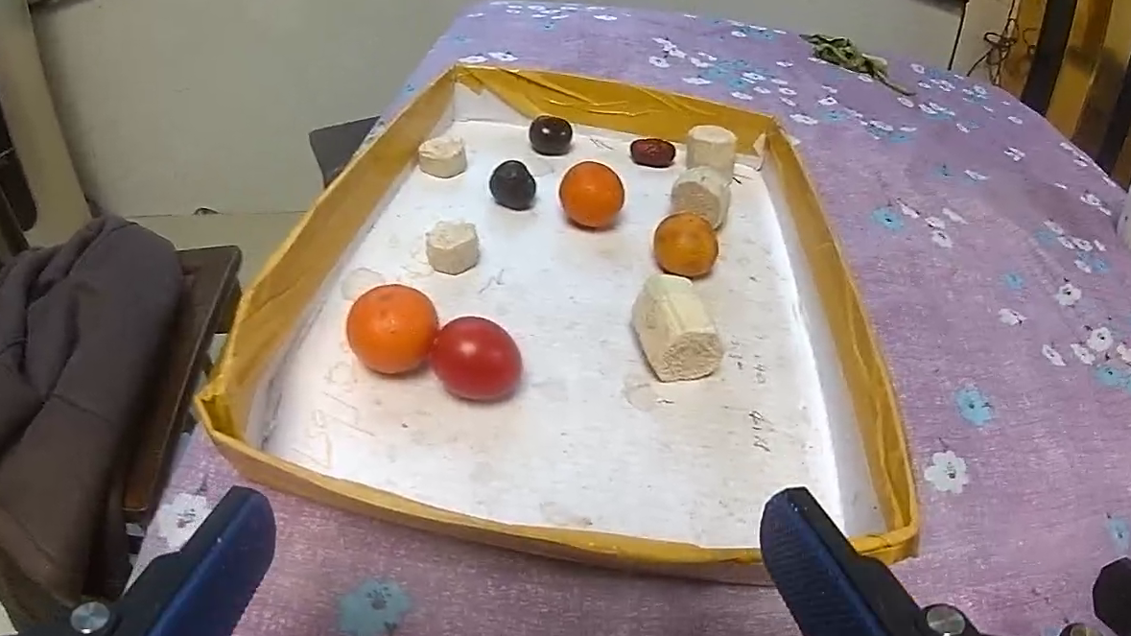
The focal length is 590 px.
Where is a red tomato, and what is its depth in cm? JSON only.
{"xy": [474, 354], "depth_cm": 20.1}
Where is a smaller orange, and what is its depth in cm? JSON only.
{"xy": [591, 194], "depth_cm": 28.8}
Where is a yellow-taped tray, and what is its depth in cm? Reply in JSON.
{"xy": [601, 462], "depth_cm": 19.6}
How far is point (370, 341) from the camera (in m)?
0.203
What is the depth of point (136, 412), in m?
0.504
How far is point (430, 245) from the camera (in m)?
0.258
